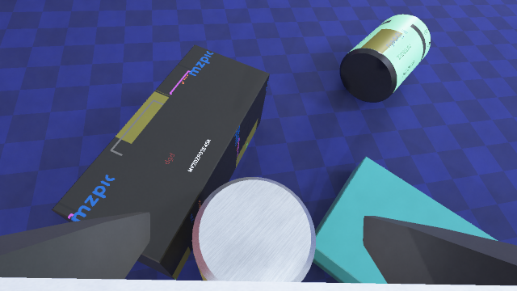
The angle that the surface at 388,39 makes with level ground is 8 deg.
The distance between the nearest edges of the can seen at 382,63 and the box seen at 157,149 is 12.4 centimetres.
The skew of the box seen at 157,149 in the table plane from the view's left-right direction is 67 deg.
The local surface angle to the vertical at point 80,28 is 90 deg.
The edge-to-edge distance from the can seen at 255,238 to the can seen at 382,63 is 21.4 centimetres.
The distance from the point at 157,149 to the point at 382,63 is 26.1 centimetres.
